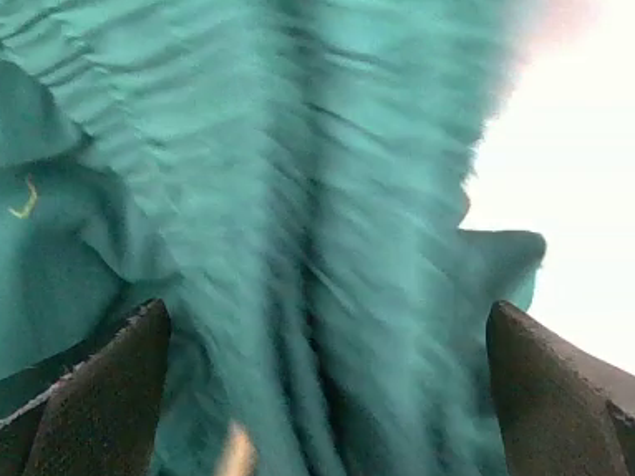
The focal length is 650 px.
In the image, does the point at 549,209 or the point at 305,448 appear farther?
the point at 549,209

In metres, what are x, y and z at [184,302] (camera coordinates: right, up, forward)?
(-0.030, -0.015, 0.145)

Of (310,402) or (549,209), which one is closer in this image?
(310,402)

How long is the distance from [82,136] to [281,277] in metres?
0.053

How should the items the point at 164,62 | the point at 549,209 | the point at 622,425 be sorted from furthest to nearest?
the point at 549,209, the point at 164,62, the point at 622,425

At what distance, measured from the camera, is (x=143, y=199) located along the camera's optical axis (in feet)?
0.467

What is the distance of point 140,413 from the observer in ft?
0.410

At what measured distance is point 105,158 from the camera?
143mm

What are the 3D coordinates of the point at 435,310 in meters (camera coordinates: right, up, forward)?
(0.024, -0.015, 0.134)

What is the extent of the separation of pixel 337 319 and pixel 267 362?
0.017 metres

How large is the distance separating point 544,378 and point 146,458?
79 millimetres

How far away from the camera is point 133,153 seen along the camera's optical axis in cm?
14.0

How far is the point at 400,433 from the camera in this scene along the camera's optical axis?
5.32 inches

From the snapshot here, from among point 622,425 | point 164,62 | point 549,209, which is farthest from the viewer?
point 549,209

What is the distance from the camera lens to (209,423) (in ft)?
0.480

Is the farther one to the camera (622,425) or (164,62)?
(164,62)

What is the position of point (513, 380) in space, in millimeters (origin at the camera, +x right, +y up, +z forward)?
(39, -28, 126)

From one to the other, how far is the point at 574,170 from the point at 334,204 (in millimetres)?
104

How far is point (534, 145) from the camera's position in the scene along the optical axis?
0.665 ft

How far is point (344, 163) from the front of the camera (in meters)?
0.135

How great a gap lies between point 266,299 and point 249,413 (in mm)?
25

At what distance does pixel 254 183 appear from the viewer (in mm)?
134

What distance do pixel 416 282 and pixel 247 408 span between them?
0.045m
